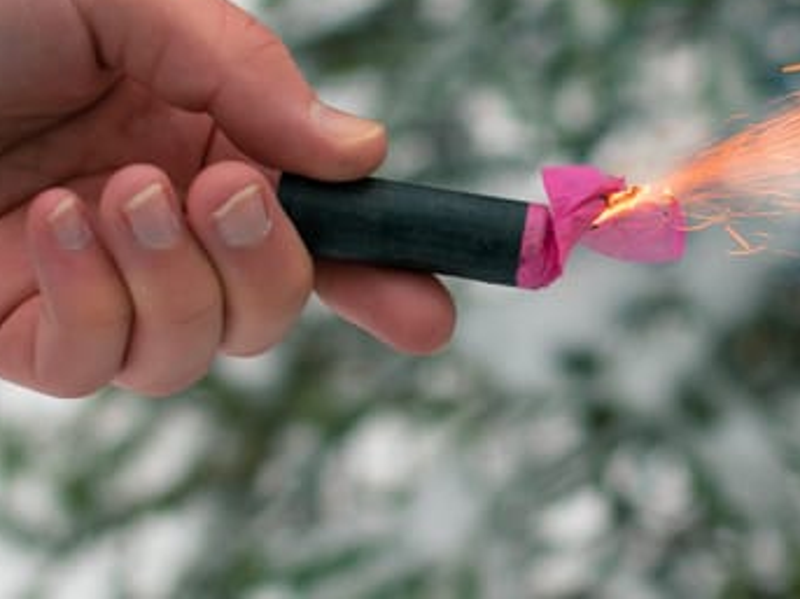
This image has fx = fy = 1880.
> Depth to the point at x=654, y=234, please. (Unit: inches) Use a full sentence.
Along the camera's viewing axis, the point at x=654, y=234 is 14.7 in out.
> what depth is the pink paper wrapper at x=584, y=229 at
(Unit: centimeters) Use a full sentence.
The distance between the lens and the pink paper wrapper at x=584, y=229 is 36.1 cm.
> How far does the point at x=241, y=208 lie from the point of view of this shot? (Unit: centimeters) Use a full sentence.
Relative to the camera, the point at x=241, y=208 sits at a depth of 35.7 cm.
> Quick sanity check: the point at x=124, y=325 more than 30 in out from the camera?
Nope.
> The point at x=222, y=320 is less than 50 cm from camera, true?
Yep.
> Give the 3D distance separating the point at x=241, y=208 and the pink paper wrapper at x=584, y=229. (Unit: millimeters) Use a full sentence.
The distance separating the point at x=241, y=208 and the pink paper wrapper at x=584, y=229 is roughly 65 mm.
